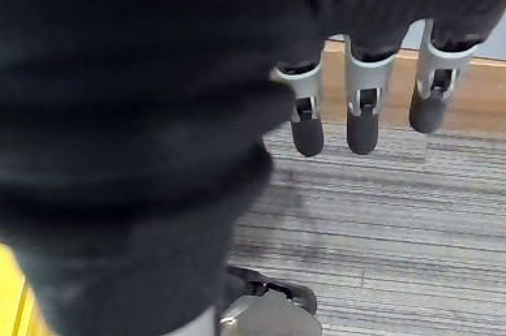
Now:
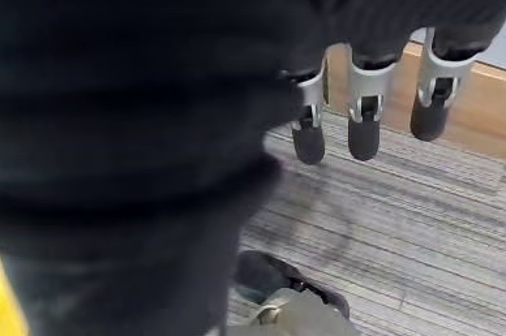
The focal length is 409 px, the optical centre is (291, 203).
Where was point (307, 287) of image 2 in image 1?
[270, 287]
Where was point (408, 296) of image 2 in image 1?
[368, 272]
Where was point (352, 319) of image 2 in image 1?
[320, 306]
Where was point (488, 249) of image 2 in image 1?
[429, 212]
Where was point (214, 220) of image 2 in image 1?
on the gripper
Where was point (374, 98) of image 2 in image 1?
on the gripper
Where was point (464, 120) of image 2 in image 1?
hidden
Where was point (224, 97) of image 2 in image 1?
on the gripper
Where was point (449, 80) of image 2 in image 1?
on the gripper
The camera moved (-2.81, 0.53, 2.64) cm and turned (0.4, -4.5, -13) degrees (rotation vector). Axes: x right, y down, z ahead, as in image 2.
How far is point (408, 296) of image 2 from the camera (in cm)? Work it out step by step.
Same point in image 1: (368, 272)
Lens distortion: small
With the camera's turn undone = (368, 272) rotated by (-0.4, 4.5, 13) degrees = (383, 296)
Shift in x = 383 - 408 = -25 px
Pixels from centre = 383 - 291 = 92 px
Depth = (focal length * move right - pixels from centre * move ahead) / shift = (409 * (-2.81) - 92 * 2.64) / (-25) = (-1149.29 - 242.88) / (-25) = -1392.17 / (-25) = 55.7 cm
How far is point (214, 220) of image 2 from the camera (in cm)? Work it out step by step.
Same point in image 1: it moves with the camera, so can't triangulate
Depth by eye: about 6.8 cm
